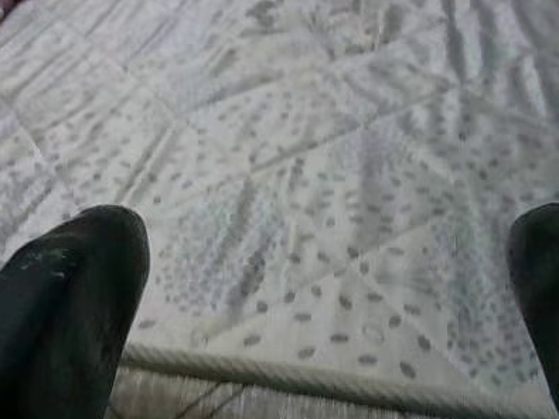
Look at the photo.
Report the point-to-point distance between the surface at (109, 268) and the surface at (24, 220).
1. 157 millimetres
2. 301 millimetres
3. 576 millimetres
2
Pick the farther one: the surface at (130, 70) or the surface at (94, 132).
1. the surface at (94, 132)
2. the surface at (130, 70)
2
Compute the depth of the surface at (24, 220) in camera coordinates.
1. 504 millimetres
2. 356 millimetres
2
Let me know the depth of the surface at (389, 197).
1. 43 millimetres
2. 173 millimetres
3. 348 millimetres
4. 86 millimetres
3
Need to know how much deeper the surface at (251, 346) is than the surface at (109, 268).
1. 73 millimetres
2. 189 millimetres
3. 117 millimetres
2
